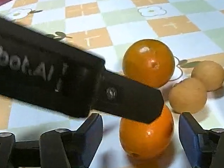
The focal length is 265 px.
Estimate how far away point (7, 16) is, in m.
0.427
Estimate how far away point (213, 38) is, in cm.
30.2
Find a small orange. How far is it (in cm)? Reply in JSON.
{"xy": [146, 133], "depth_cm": 15.2}
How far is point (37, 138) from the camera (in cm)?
18.7
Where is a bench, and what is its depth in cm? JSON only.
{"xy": [96, 21], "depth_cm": 36.7}
